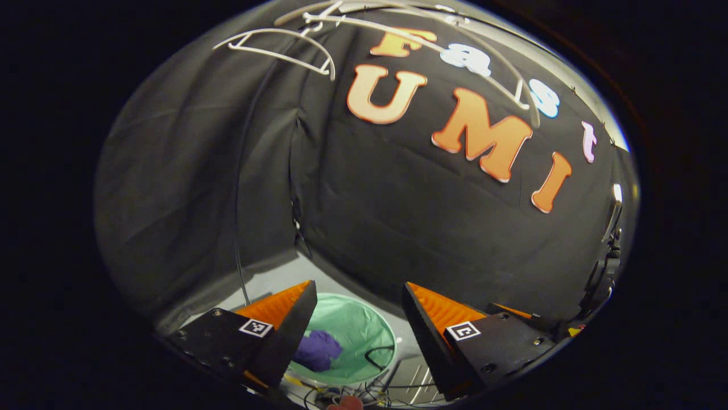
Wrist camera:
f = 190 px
<question>Depth of the pale floor near (273, 279) from the viewer in millimetres?</question>
<answer>714mm</answer>
<question>distance from camera to the spot at (331, 265) in millimetres?</question>
<answer>903mm</answer>
<question>Tell me how far into the scene the spot at (343, 255) sits, measured from the camera. [millimetres]</question>
<answer>864mm</answer>
<question>Need the closer of the spot at (434, 95) and the spot at (356, 169) to the camera.</question>
<answer>the spot at (434, 95)</answer>
<question>Is the spot at (367, 246) nearer to the point the photo was taken from than the spot at (429, 147)? Return a boolean.</question>
<answer>false</answer>
<question>What's the distance from my viewpoint to the spot at (460, 324) in millimetres?</question>
<answer>63mm</answer>
